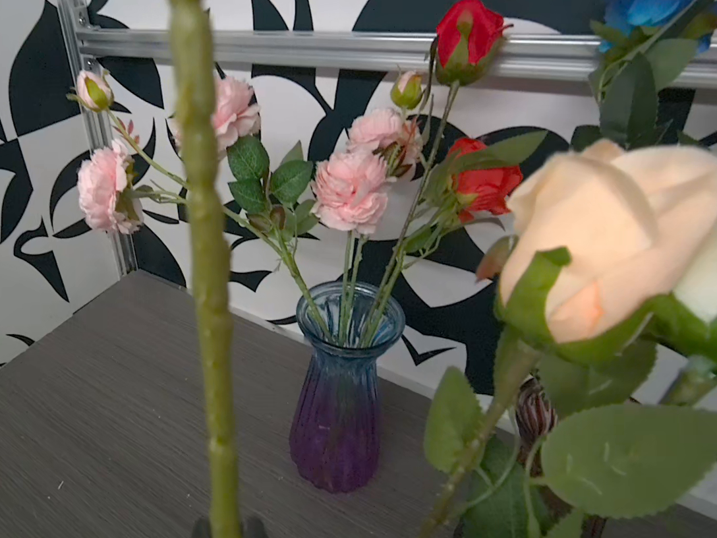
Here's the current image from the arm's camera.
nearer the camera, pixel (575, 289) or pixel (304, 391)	pixel (575, 289)
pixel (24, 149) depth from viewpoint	601 mm
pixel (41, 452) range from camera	485 mm
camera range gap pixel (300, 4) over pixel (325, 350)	117 mm
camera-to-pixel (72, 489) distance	458 mm
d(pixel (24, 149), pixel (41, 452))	442 mm
